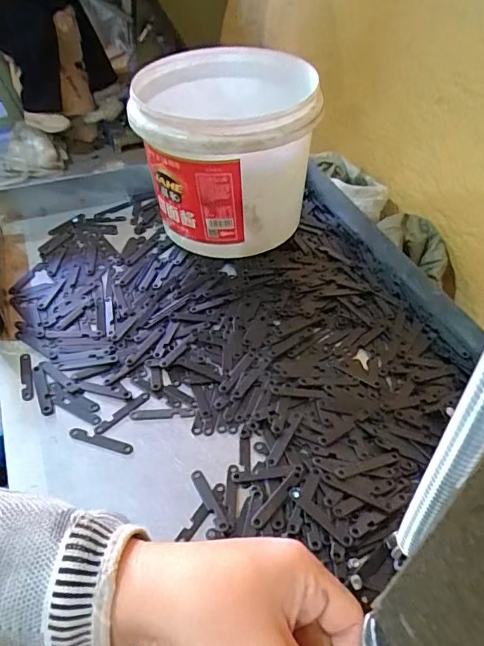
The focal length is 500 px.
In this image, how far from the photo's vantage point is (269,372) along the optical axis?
0.436m

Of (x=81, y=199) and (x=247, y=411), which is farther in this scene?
(x=81, y=199)

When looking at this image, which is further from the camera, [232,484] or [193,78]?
[193,78]

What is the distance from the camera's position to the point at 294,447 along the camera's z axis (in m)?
0.385

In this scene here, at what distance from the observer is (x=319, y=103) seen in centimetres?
47.4

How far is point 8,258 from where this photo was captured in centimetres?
55.3

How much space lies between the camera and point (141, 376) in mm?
433

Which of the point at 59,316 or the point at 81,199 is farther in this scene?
the point at 81,199

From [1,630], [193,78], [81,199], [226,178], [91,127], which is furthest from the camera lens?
[91,127]

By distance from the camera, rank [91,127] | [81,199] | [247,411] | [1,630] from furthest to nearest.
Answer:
[91,127], [81,199], [247,411], [1,630]

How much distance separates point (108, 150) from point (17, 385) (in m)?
2.214

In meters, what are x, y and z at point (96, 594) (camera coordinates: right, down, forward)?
(-0.065, 0.120, 0.223)

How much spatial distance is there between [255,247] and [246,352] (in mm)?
142

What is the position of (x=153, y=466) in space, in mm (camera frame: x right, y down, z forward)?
(-65, 106, 373)

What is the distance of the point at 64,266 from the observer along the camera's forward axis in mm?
531

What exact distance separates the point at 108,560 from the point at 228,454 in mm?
159

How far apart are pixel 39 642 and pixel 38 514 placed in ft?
0.181

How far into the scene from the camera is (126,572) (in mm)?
231

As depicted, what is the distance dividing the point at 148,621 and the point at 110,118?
2.377 m

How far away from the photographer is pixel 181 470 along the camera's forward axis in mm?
369

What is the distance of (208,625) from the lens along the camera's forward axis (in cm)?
21.7

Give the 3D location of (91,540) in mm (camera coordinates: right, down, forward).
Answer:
(-71, 102, 238)

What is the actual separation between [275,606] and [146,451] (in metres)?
0.181
